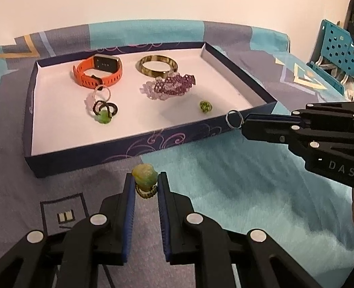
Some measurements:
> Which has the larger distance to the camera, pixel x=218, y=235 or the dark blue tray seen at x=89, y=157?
dark blue tray seen at x=89, y=157
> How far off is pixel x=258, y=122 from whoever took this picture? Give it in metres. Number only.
0.17
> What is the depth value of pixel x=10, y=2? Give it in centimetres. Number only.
20
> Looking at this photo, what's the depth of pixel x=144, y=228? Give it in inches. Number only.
6
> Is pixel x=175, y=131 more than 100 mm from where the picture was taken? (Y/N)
Y
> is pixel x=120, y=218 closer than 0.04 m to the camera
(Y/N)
N
